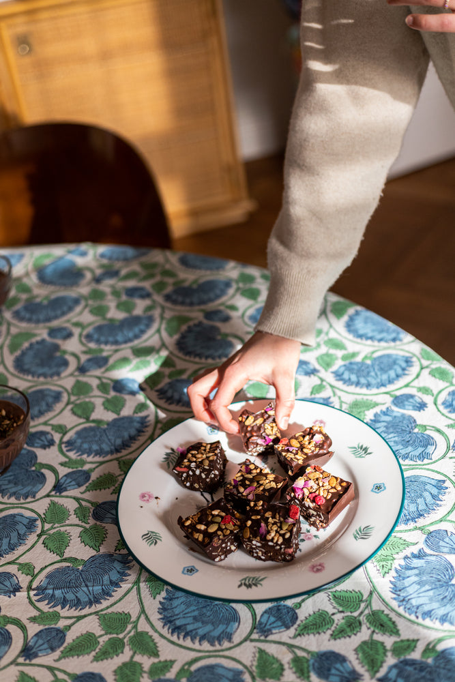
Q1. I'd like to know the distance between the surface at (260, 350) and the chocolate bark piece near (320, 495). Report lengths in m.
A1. Looks like 0.200 m.

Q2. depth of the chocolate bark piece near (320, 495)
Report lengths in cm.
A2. Around 92.0 cm.

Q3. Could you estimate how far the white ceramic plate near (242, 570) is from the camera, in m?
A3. Roughly 0.894 m from the viewpoint.

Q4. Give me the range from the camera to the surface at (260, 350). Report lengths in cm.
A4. Looks like 106.4 cm.

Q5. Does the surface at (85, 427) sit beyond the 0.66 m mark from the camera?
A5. yep

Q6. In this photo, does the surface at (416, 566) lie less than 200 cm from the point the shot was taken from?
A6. yep

